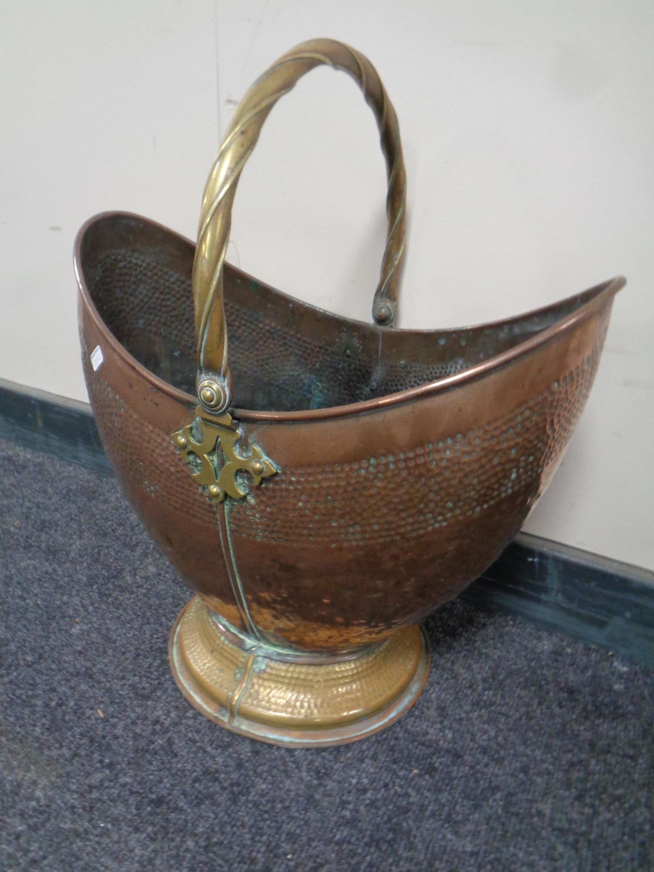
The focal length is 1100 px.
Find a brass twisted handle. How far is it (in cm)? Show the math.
Position in the image: (226, 191)
Edge pixels: (198, 395), (352, 49)
Span in pixels = sqrt((352 - 198)**2 + (395 - 49)**2) = 379 px
Real span ~ 24.5 cm
Distance = focal length * real span / span in pixels = 1100 * 24.5 / 379 = 71.1 cm
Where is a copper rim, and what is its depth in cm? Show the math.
Position in the image: (352, 407)
Edge pixels: (99, 328), (601, 307)
Span in pixels = sqrt((601 - 99)**2 + (328 - 307)**2) = 502 px
Real span ~ 32.9 cm
Distance = focal length * real span / span in pixels = 1100 * 32.9 / 502 = 72.1 cm
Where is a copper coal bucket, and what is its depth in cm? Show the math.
Position in the image: (315, 447)
Edge pixels: (242, 102), (373, 730)
Span in pixels = sqrt((373 - 242)**2 + (730 - 102)**2) = 642 px
Real span ~ 46.5 cm
Distance = focal length * real span / span in pixels = 1100 * 46.5 / 642 = 79.7 cm
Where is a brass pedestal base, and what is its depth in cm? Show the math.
Position in the image: (294, 683)
Edge pixels: (172, 669), (417, 696)
Span in pixels = sqrt((417 - 172)**2 + (696 - 669)**2) = 246 px
Real span ~ 20.4 cm
Distance = focal length * real span / span in pixels = 1100 * 20.4 / 246 = 91.2 cm
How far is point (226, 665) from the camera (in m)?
0.92
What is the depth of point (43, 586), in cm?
103.9
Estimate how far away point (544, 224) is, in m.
0.90
